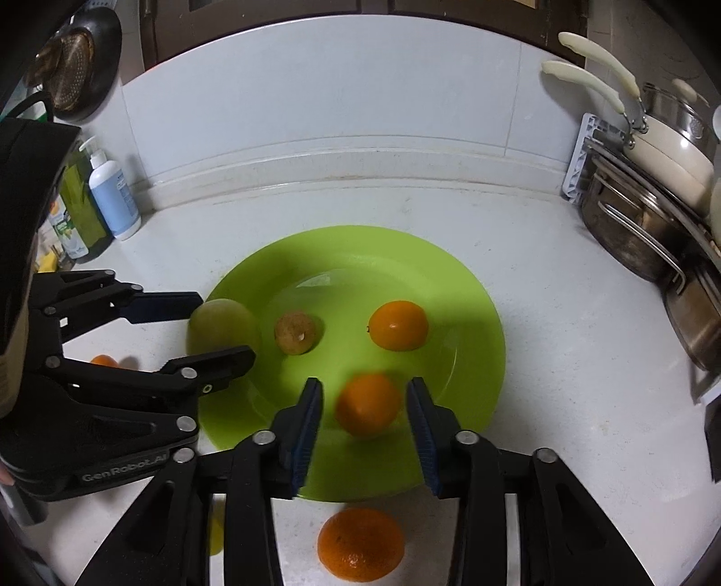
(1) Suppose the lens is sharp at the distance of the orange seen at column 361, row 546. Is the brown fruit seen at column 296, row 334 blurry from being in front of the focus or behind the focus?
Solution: Behind the focus.
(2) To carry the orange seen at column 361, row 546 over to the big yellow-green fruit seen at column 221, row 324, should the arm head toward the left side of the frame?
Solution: Yes.
